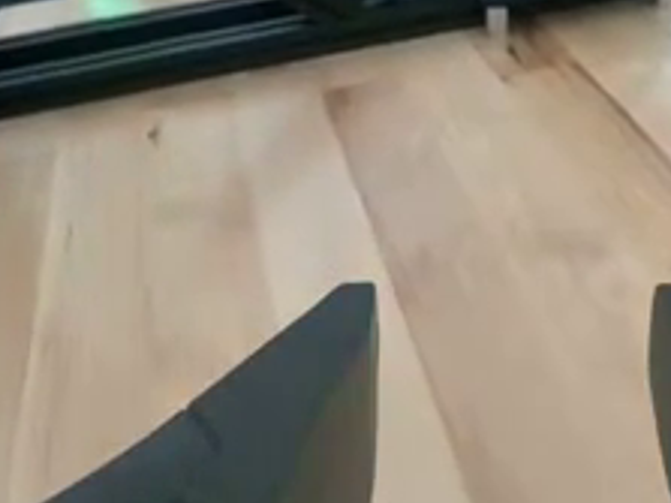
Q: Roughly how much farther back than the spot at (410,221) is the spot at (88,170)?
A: 78mm
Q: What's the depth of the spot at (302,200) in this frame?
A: 442mm
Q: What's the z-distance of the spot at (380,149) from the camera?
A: 469mm
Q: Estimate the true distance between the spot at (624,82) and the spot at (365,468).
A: 433mm
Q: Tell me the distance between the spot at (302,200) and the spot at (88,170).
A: 119mm
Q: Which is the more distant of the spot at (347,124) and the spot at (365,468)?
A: The spot at (347,124)
